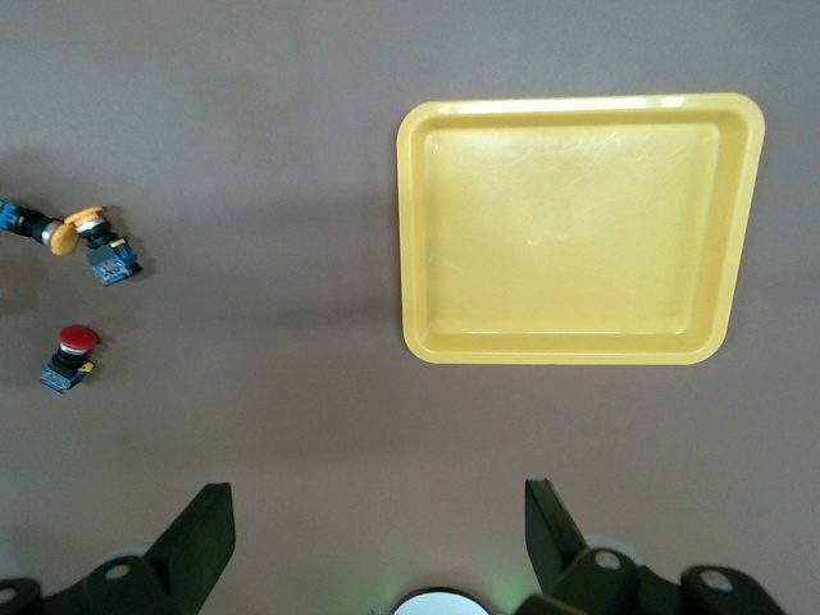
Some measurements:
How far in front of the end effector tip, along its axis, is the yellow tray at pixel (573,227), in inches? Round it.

About 14 in, forward only.

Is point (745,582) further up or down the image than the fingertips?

Point (745,582) is further down in the image.

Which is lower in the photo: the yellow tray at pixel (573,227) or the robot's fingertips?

The robot's fingertips are lower in the photo.

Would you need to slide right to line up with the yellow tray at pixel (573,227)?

Yes

